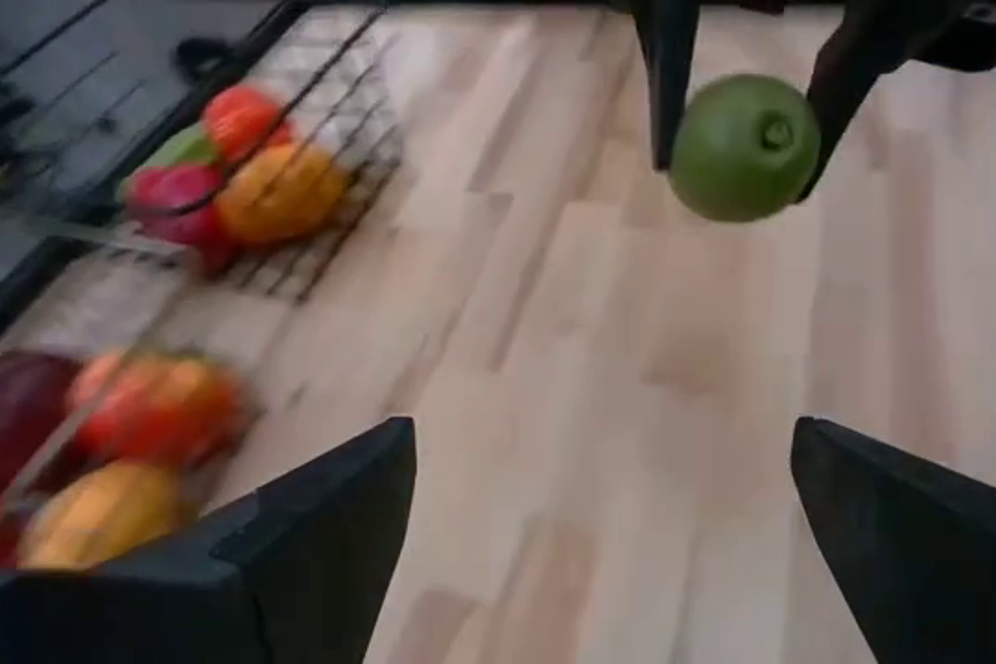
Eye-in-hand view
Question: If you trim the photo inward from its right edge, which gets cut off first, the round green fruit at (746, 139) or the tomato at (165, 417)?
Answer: The round green fruit

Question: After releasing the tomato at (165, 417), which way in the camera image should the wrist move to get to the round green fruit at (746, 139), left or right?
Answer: Right

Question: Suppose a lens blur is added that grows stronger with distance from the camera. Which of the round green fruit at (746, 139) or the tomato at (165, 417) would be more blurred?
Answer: The tomato

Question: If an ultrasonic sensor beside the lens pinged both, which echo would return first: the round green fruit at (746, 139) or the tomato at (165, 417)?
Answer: The round green fruit

